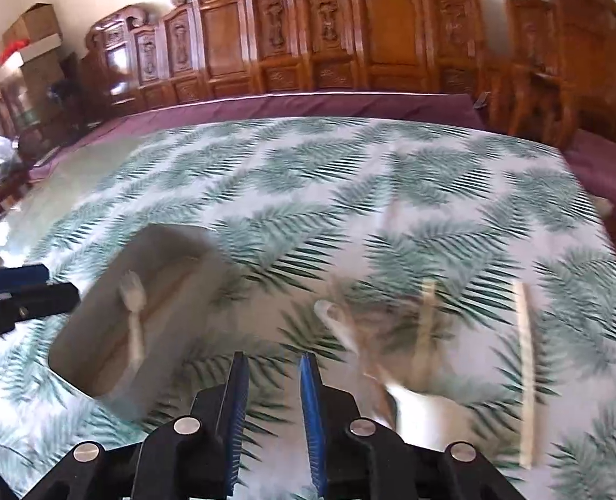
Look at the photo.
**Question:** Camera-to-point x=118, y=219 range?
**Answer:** ~48.9 cm

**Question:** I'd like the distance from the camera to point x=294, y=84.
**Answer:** ~124.7 cm

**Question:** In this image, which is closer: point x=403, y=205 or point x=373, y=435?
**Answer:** point x=373, y=435

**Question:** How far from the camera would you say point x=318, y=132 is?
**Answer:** ~61.8 cm

